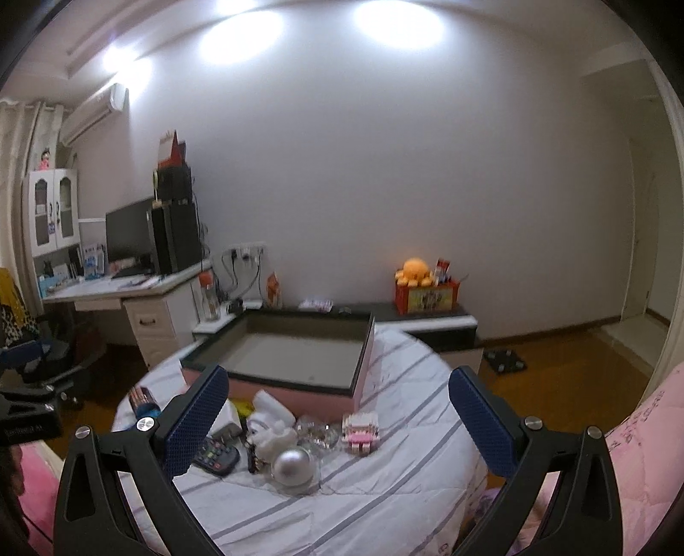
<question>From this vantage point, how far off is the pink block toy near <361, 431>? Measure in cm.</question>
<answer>27 centimeters</answer>
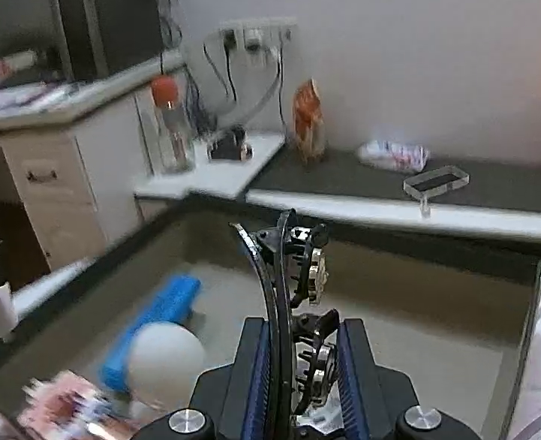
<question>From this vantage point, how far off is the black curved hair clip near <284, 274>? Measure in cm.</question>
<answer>12 centimeters</answer>
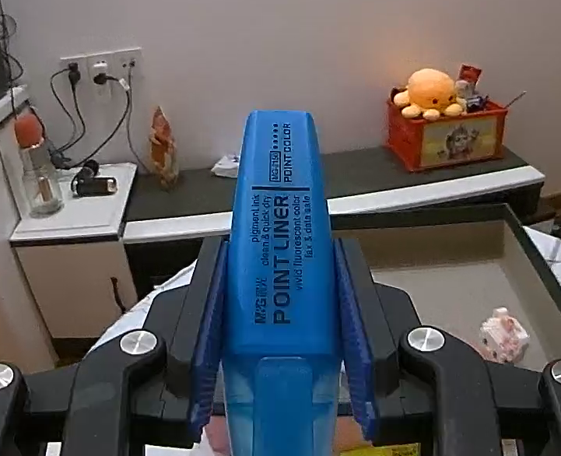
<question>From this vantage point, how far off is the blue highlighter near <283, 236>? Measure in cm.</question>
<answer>11 centimeters</answer>
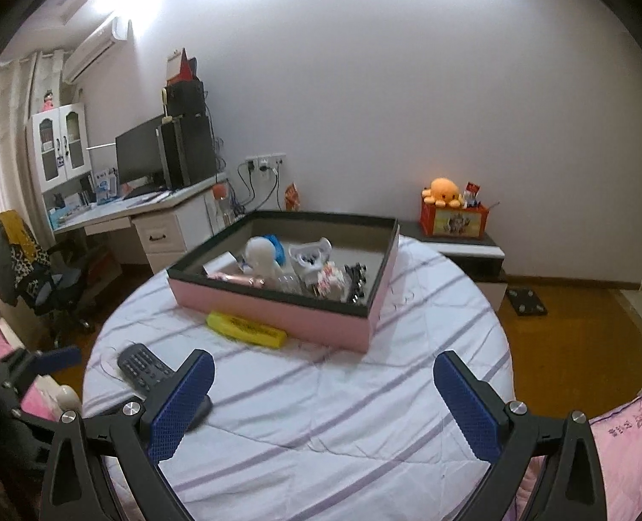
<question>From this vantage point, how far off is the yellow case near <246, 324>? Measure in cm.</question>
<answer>28 centimeters</answer>
